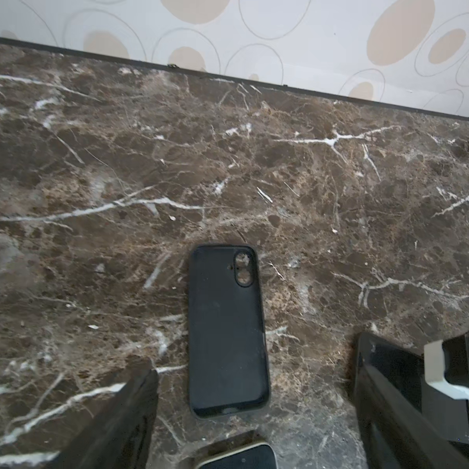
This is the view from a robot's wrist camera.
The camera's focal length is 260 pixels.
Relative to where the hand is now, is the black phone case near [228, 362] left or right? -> Left
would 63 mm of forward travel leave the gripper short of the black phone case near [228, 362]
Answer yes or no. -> Yes
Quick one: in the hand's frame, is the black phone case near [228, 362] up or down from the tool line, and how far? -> Down: 124 mm
